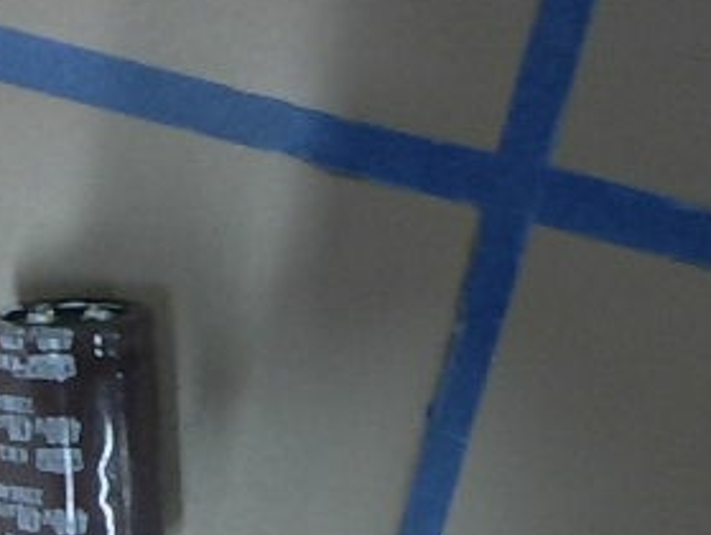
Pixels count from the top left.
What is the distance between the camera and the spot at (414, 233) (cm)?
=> Close to 22.2 cm.
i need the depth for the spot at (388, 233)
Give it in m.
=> It's about 0.222 m away.
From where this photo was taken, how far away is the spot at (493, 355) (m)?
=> Around 0.225 m.
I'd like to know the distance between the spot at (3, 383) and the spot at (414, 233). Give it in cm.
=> Roughly 7.9 cm in a straight line.
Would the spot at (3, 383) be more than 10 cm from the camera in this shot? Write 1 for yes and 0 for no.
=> 1
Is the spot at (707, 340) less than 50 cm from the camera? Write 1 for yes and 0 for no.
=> 1
